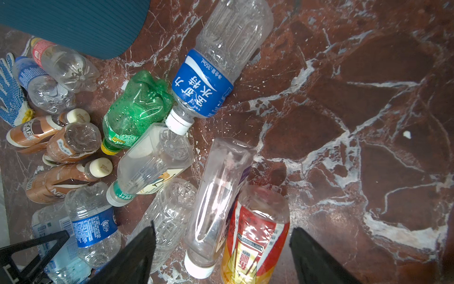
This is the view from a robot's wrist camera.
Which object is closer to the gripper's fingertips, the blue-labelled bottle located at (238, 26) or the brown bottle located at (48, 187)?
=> the blue-labelled bottle
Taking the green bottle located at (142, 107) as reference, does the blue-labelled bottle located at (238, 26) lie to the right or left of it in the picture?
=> right
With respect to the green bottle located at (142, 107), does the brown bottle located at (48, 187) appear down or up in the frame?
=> down
